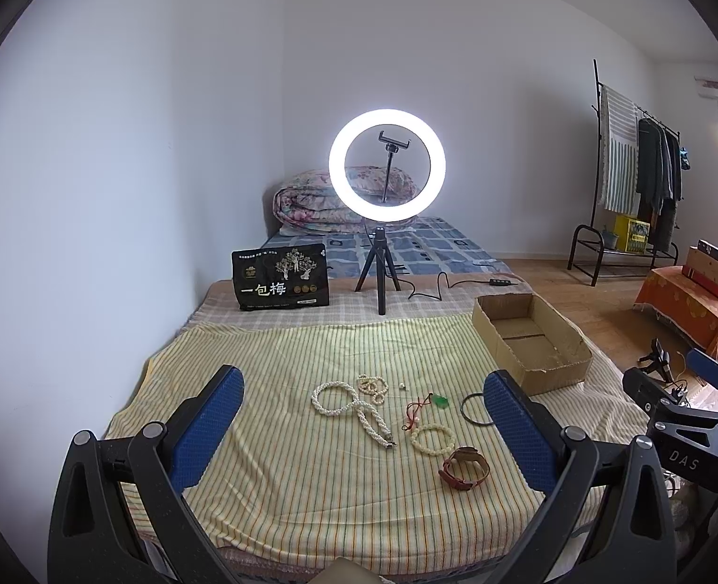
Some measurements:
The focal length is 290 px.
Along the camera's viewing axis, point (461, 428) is 36 centimetres out.
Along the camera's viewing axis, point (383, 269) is 67 centimetres out.
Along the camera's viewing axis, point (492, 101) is 149 centimetres out.
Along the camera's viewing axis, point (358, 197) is 61 centimetres out.
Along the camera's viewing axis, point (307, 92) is 146 centimetres out.
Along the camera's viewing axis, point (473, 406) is 39 centimetres out.
